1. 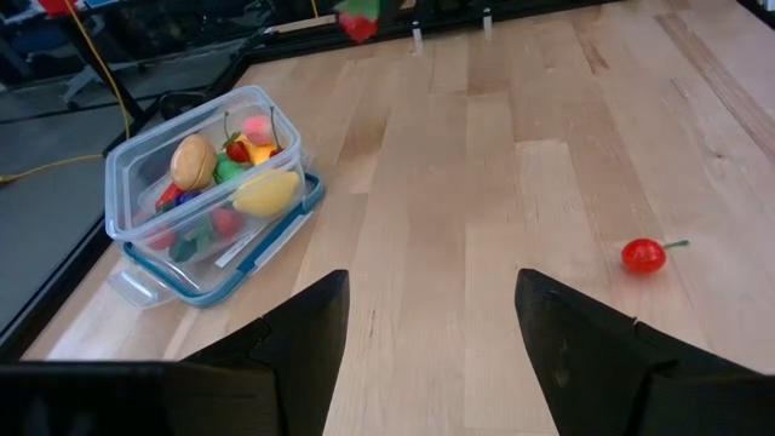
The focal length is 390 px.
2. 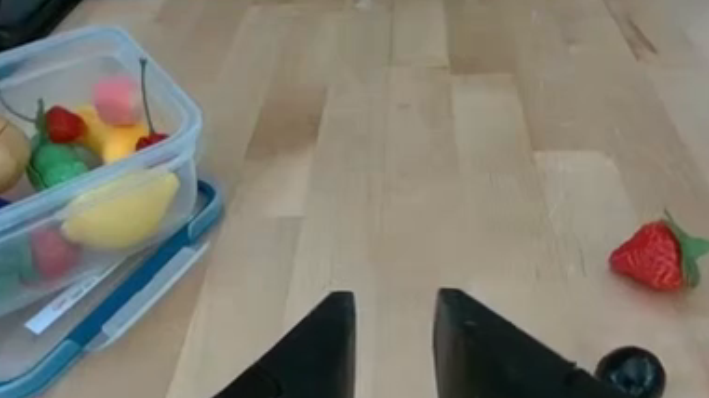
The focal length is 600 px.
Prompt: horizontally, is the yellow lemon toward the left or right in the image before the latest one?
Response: left

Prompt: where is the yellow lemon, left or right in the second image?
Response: left

